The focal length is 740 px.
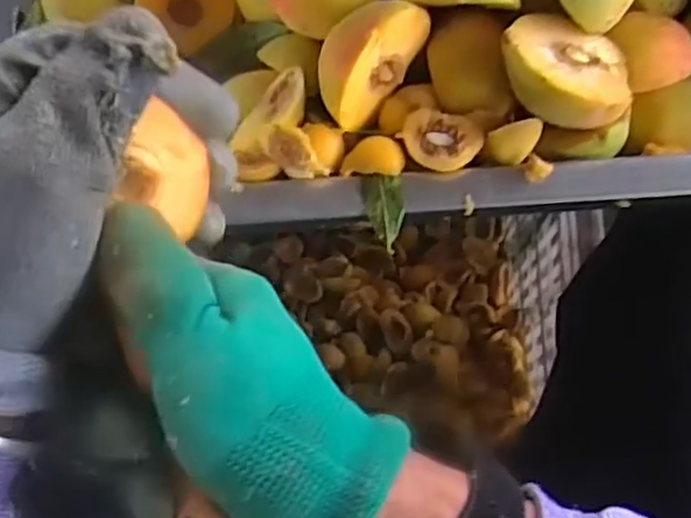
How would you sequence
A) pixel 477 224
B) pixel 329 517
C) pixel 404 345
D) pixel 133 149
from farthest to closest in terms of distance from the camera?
1. pixel 477 224
2. pixel 404 345
3. pixel 133 149
4. pixel 329 517

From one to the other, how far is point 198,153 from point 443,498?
0.141 m

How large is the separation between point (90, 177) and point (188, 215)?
2.17 inches

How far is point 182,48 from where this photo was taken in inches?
16.29

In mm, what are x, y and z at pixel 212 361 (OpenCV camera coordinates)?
(-36, 28, 201)

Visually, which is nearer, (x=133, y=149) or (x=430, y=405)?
(x=133, y=149)

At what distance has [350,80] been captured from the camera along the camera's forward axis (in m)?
0.335

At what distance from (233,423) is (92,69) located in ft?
0.362

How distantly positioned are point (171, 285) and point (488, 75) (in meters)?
0.215

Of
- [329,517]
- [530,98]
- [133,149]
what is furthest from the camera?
[530,98]

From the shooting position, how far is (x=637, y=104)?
1.217ft

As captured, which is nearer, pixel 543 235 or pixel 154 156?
pixel 154 156

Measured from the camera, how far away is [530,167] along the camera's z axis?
35.2 cm

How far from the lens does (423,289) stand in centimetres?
75.3

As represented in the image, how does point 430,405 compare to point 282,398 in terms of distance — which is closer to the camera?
point 282,398

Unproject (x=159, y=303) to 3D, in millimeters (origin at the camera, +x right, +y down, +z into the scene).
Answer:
(-53, 13, 212)

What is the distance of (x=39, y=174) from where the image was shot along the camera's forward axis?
20.6 cm

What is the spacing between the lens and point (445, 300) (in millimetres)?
733

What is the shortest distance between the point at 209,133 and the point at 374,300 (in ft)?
1.584

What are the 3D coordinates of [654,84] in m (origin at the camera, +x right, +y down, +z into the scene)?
(0.156, -0.088, 0.367)

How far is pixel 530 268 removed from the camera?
2.230ft

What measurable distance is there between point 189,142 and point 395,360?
468 mm

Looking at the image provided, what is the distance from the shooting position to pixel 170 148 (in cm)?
25.5
